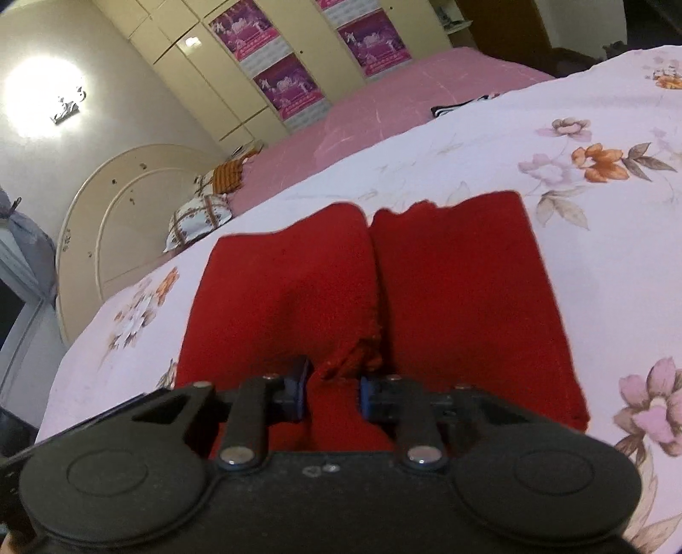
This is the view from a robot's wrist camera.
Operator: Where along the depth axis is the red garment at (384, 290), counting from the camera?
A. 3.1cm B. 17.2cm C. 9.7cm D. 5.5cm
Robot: B
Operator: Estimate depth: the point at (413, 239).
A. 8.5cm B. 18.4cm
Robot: B
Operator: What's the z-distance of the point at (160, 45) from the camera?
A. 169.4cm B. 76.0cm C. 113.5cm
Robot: A
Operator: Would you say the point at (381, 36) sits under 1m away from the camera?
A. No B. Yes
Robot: A
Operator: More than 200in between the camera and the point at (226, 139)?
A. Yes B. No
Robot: B
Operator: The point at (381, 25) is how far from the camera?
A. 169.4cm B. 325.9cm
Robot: A
